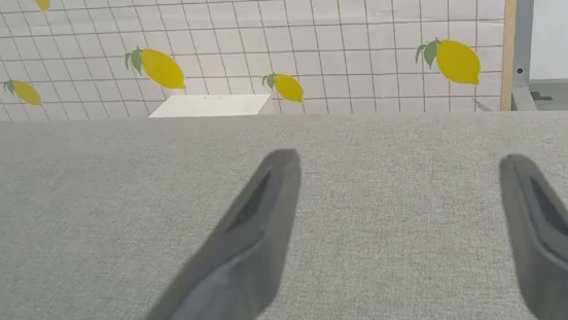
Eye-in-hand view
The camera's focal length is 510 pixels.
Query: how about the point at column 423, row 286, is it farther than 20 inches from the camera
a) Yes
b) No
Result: b
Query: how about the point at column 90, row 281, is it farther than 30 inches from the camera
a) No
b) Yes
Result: a
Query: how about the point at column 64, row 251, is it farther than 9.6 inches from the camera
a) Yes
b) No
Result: a
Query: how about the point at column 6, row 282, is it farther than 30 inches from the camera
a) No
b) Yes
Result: a
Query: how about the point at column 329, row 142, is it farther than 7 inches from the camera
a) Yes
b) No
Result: a
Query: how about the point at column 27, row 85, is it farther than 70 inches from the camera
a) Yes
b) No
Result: b
